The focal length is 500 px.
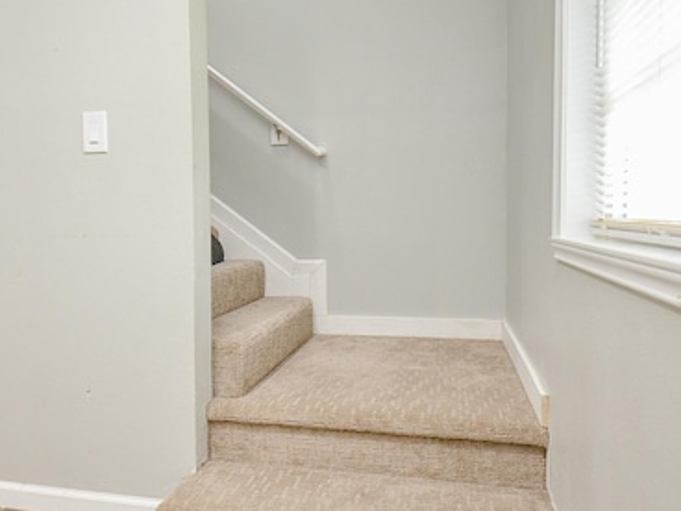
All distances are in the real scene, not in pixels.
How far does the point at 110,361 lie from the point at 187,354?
0.26 meters

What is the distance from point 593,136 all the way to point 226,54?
1.91 metres

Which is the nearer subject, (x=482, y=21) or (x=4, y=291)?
(x=4, y=291)

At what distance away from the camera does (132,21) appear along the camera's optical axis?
1.41 meters

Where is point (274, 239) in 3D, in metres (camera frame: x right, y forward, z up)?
(-0.33, 2.48, 0.08)

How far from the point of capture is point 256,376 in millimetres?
1662

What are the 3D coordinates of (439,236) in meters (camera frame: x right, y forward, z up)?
(0.46, 2.32, 0.09)

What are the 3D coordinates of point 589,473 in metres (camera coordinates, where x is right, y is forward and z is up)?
(0.47, 0.95, -0.41)

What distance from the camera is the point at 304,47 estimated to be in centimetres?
240

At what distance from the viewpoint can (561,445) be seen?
1.18 meters

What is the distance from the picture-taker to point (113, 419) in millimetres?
1502

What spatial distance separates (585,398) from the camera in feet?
3.23

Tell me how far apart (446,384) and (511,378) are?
0.24 metres

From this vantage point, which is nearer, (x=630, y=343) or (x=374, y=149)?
(x=630, y=343)

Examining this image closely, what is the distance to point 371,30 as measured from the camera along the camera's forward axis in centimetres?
232

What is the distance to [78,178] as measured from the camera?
1477 mm

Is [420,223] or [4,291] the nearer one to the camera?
[4,291]

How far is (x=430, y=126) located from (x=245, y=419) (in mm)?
1524

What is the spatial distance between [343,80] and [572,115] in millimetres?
1377

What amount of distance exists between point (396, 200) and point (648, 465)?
5.77ft

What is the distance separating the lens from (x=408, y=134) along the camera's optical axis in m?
2.32

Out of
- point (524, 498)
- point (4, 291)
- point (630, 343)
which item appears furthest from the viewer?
point (4, 291)

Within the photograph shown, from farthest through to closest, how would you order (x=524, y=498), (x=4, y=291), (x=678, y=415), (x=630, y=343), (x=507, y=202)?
(x=507, y=202)
(x=4, y=291)
(x=524, y=498)
(x=630, y=343)
(x=678, y=415)
